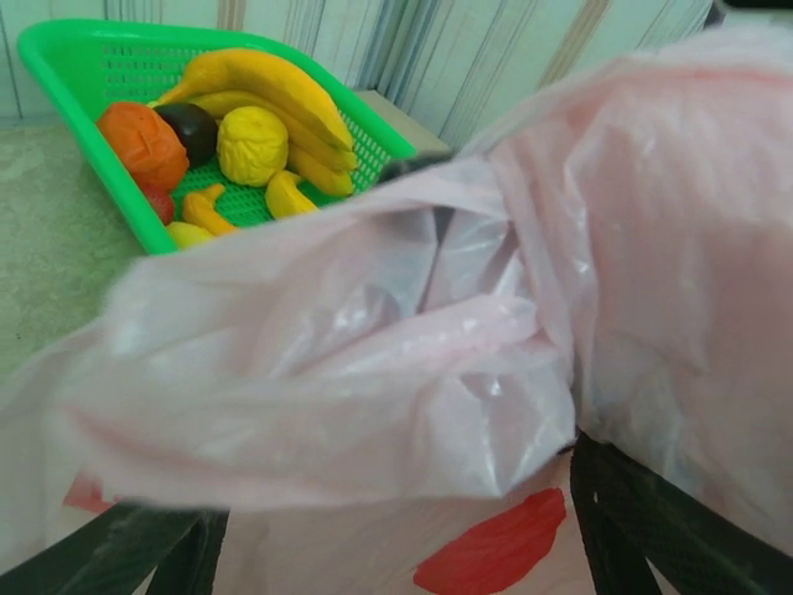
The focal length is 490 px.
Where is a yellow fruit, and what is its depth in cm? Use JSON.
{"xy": [252, 135], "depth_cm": 44.0}
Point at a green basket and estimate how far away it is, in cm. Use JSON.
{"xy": [89, 65], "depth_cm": 41.2}
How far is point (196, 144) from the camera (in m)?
0.437
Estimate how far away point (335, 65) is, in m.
0.734
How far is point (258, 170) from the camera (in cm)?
45.4
